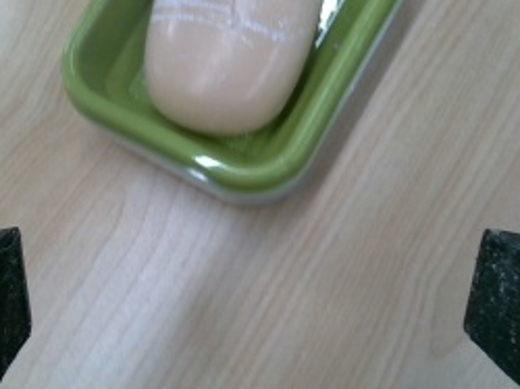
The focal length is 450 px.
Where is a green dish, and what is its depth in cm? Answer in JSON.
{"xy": [250, 167], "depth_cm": 14.2}
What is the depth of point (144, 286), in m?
0.178
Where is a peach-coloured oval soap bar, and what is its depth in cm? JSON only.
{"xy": [231, 34], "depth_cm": 14.6}
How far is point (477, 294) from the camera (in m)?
0.091
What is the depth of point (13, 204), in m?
0.191
